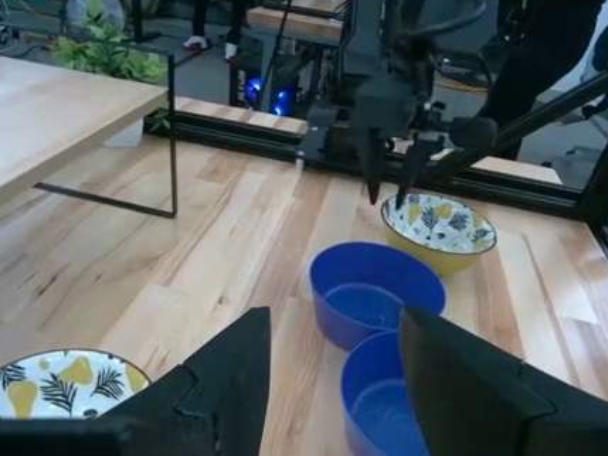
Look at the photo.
- fingertip-to-blue bowl seen at <381, 388> lateral offset: right 6 cm
- the blue bowl seen at <381, 388> forward distance from tips along the tool axis: 21 cm
- the patterned cream-white ceramic bowl seen at <70, 384> horizontal offset from tool tip: left 16 cm
- the blue bowl seen at <381, 388> height off gripper centerline, wrist view: down 17 cm
